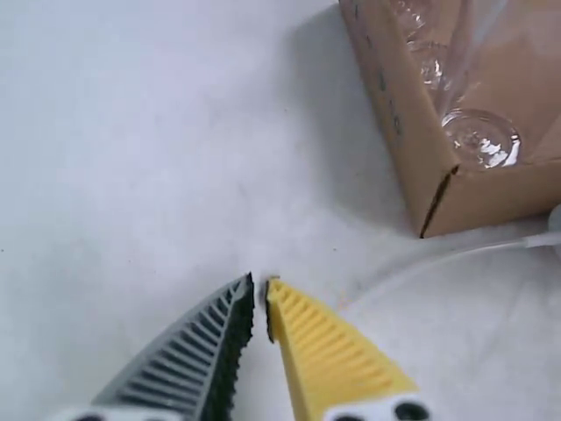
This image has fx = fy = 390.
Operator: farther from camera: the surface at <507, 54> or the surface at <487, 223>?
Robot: the surface at <507, 54>
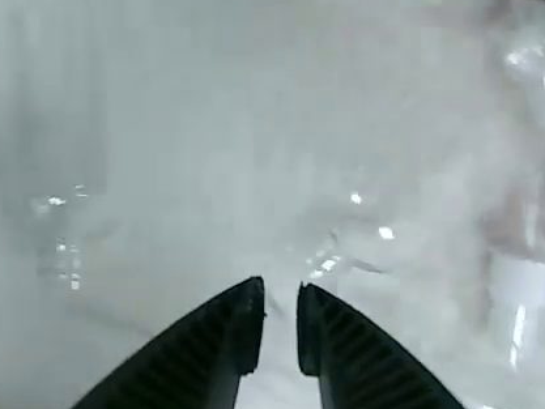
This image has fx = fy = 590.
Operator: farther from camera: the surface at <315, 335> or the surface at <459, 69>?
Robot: the surface at <459, 69>
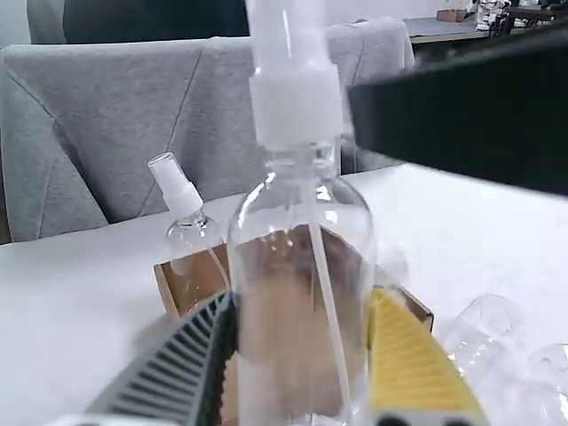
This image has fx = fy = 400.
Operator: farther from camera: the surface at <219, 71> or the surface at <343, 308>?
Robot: the surface at <219, 71>
